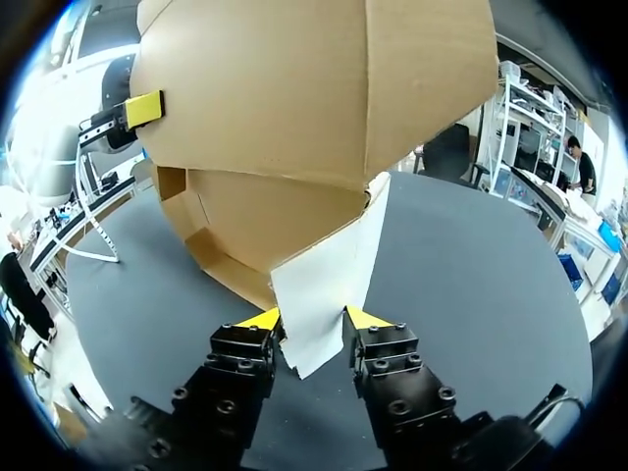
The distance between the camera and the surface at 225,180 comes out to 161 millimetres.
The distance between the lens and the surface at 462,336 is 146 millimetres.
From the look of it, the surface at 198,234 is 232 millimetres from the camera.
